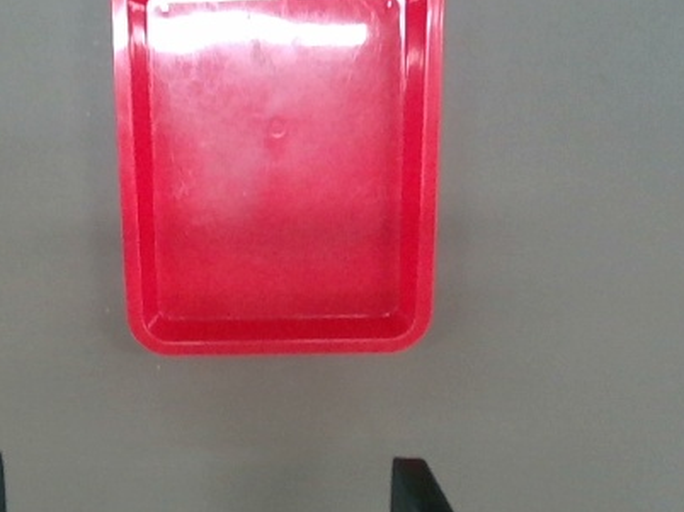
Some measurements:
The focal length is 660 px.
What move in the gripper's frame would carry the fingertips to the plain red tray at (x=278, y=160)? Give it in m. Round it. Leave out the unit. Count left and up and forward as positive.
(-0.04, 0.07, 0.42)
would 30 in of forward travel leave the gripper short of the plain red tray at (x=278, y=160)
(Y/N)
N.
